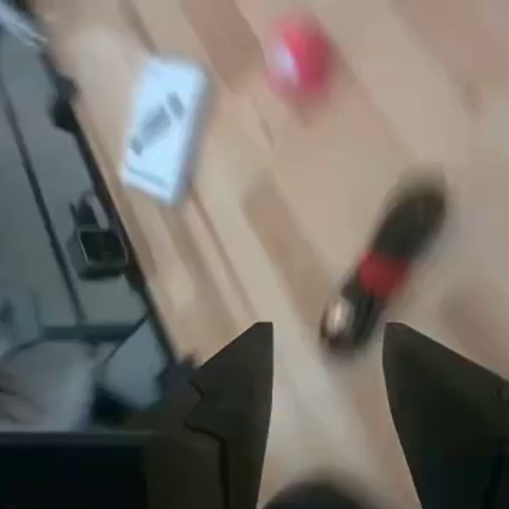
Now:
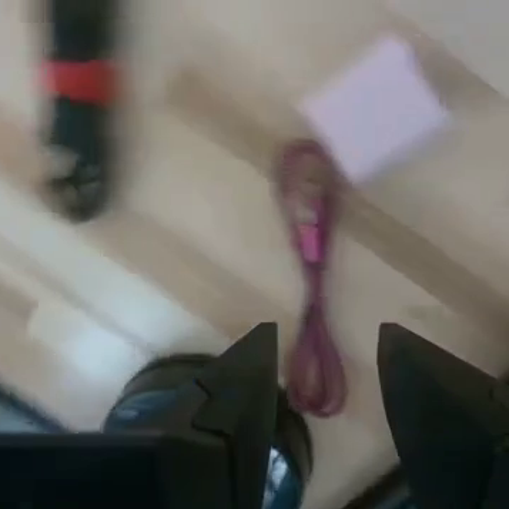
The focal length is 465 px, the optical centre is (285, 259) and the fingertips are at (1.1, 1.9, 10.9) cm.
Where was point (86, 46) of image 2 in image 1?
[398, 251]
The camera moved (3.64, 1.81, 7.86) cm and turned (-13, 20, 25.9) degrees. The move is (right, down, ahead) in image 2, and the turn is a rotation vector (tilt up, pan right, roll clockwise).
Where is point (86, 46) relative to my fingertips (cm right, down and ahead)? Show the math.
Match in image 1: (398, 251)
Lens distortion: small
With the camera's turn undone = (398, 251) rotated by (13, -20, -25.9) degrees = (200, 134)
Parallax in x = 200 − 86 = 114 px
Pixels from centre = 200 − 285 = -85 px
Depth = (focal length × move right − pixels from centre × move ahead) ÷ parallax = (465 × 3.64 − (-85) × 7.86) ÷ 114 = (1692.6 − (-668.1)) ÷ 114 = 2360.7 ÷ 114 = 20.7 cm
Right of the camera ≈ -9.0 cm
Down from the camera ≈ -9.6 cm
From the fingertips = (right, down, depth) − fingertips = (-9.0, -9.6, 20.7) − (1.1, 1.9, 10.9) = (-10.1, -11.5, 9.8) cm
Would closing now pinch that exact spot? no
